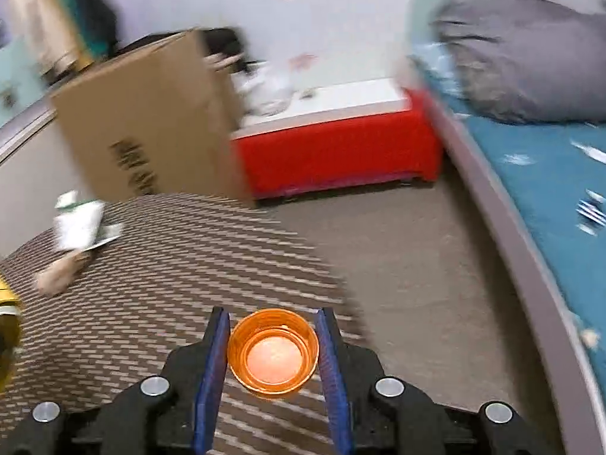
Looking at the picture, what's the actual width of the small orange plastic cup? ~3.2 centimetres.
